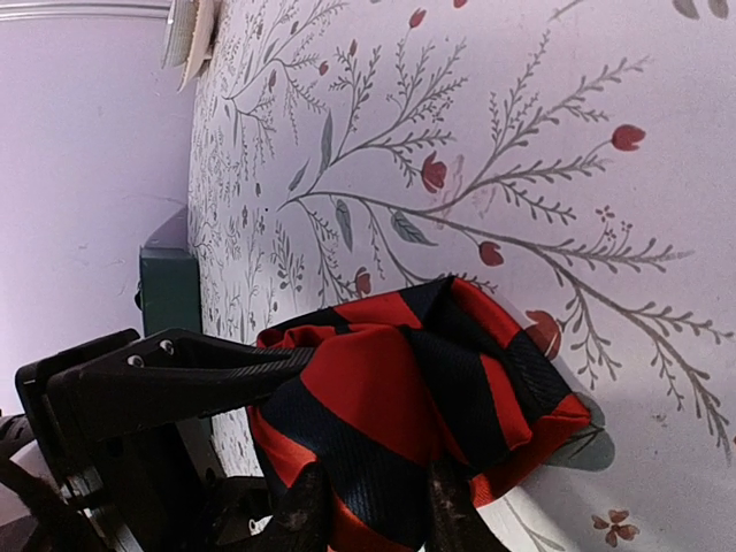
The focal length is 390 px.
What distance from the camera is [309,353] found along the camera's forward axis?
11.5 centimetres

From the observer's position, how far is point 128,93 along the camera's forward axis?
0.553 meters

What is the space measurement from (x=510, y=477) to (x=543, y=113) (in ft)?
0.284

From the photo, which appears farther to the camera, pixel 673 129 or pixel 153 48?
pixel 153 48

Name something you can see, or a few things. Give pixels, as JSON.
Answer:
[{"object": "tie", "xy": [392, 392]}]

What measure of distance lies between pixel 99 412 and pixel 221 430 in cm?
43.2

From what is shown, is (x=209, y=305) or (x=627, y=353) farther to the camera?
(x=209, y=305)

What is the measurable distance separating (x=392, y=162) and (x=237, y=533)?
14.8cm

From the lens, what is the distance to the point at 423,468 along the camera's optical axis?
0.264ft

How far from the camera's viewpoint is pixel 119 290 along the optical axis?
2.064ft

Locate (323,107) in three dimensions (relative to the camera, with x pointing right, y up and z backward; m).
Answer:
(-0.021, 0.076, -0.169)

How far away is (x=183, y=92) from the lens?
60.5cm

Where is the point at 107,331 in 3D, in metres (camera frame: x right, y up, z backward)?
(-0.501, -0.112, -0.629)

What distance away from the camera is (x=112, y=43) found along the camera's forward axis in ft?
1.671

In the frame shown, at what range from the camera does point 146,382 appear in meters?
0.093

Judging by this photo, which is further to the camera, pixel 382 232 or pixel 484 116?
pixel 382 232

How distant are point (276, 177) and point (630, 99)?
0.195 m

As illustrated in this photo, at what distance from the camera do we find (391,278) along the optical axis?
13.2 centimetres
